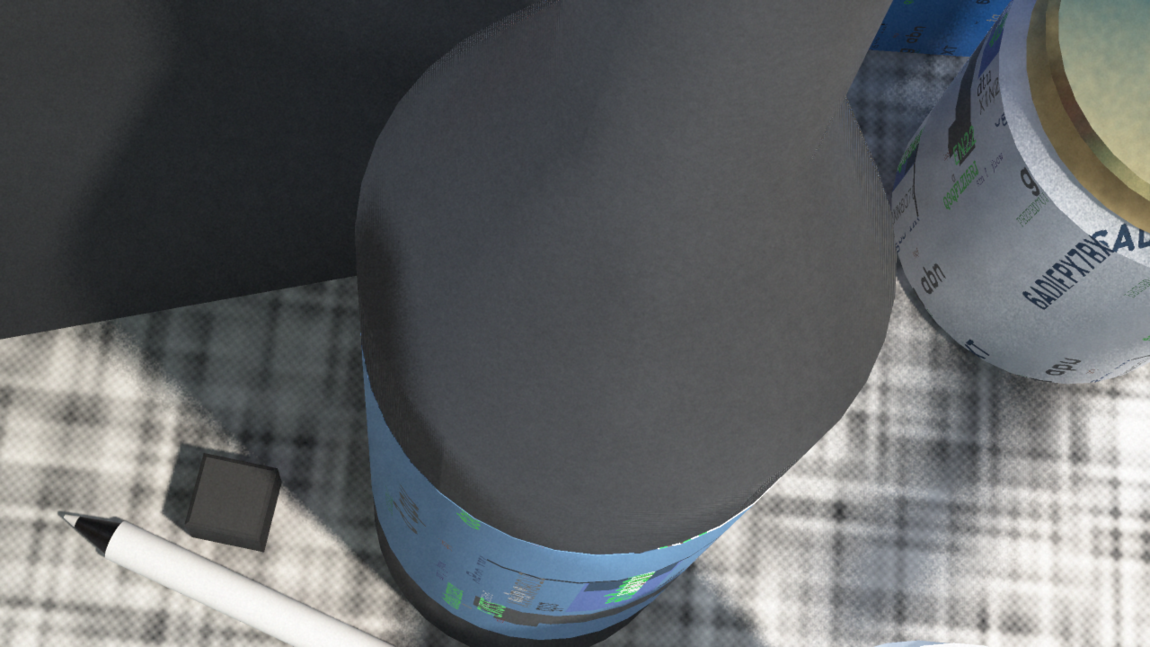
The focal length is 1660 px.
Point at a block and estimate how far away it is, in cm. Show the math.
Pixel: (234, 502)
Edge pixels: (223, 543), (243, 461)
Apparent span = √((243 − 223)² + (543 − 461)²) = 84 px
True span ≈ 1.9 cm
Depth = focal length × true span / apparent span = 1660 × 1.9 / 84 = 37.5 cm
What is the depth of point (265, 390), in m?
0.410
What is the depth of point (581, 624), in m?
0.337
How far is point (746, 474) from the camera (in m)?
0.220
